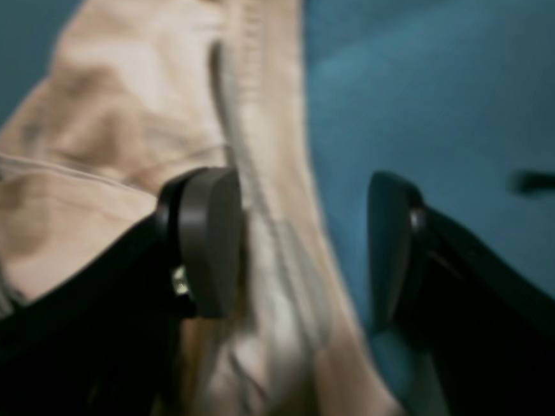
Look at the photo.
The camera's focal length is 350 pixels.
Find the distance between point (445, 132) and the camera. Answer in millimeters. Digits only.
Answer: 96
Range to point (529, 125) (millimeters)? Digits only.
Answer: 85
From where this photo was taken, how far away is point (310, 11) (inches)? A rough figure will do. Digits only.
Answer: 4
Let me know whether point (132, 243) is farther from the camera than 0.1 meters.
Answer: nope
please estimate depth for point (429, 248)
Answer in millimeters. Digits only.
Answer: 75
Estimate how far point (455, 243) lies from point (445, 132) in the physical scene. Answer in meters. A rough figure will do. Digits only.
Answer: 0.04
